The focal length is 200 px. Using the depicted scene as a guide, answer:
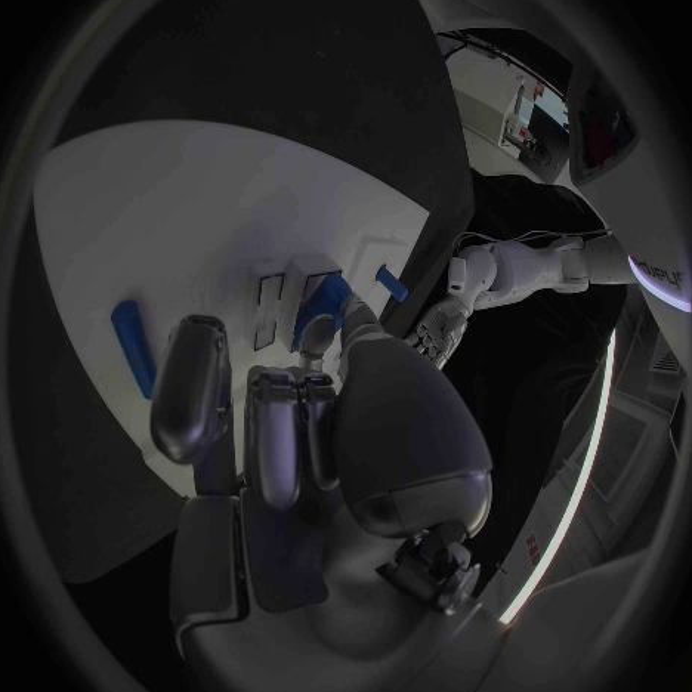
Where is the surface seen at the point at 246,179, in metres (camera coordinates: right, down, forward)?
(-0.050, -0.067, 0.079)

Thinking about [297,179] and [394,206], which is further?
[394,206]

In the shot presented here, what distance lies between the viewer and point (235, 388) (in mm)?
167

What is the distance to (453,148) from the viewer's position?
0.20 m

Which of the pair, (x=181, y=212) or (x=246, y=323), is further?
(x=246, y=323)

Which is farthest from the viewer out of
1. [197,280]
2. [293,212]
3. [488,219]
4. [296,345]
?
[488,219]

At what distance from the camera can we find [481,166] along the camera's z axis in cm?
92.8

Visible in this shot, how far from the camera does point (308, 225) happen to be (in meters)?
0.13

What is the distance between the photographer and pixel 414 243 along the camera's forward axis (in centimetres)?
28.8

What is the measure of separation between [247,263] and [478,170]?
152.2cm

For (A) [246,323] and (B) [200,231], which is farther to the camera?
(A) [246,323]

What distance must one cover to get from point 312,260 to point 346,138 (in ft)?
0.25

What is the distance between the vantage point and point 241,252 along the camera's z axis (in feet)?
0.33

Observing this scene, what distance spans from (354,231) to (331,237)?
2.7 centimetres

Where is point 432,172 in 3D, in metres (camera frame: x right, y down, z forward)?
(0.111, -0.176, 0.203)

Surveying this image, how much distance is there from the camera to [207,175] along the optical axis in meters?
0.06

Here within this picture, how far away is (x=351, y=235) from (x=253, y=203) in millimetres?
98

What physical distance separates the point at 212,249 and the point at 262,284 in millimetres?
35

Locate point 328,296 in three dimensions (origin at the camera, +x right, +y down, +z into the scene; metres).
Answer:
(-0.012, -0.028, 0.140)

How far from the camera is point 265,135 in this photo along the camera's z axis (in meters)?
0.07

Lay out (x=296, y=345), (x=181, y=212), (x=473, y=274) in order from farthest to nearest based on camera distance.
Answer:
(x=473, y=274), (x=296, y=345), (x=181, y=212)

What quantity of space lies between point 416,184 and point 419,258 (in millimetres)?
169

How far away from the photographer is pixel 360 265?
0.674 ft
